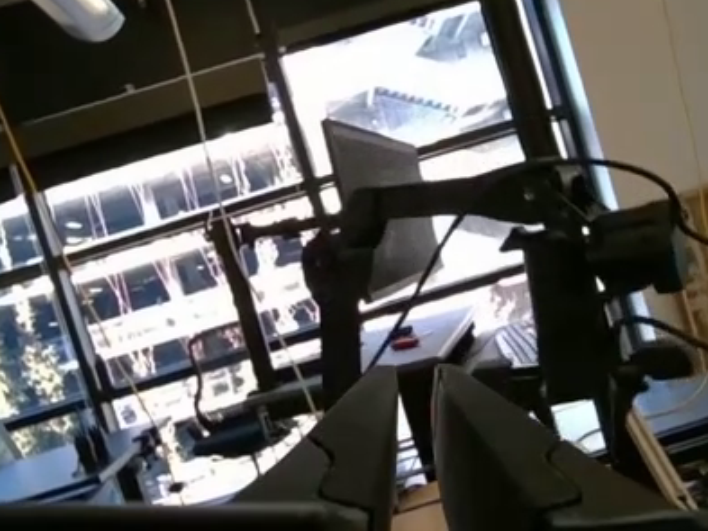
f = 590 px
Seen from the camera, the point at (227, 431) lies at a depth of 326 cm.
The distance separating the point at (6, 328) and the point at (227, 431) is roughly 146 cm.
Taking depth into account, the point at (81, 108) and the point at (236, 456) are 211 cm apart.
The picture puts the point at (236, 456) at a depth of 324 cm.
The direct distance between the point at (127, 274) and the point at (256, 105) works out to 124 cm.
